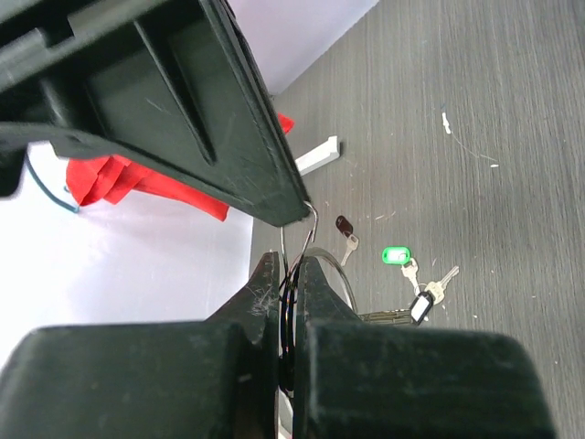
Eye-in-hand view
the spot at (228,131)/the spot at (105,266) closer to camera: the spot at (228,131)
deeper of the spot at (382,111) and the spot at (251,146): the spot at (382,111)
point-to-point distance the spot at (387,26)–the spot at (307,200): 564 millimeters
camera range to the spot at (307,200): 119 millimeters
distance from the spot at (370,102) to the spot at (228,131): 504 millimeters
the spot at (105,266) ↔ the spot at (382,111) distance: 612 millimeters
